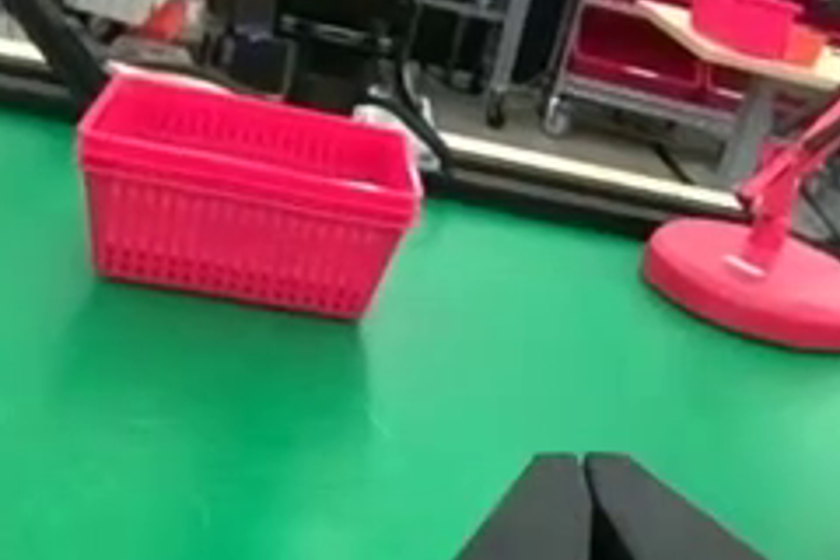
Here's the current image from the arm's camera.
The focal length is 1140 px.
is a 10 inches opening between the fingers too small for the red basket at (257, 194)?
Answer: No.
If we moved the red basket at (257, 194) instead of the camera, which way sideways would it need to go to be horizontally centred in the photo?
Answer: Right.
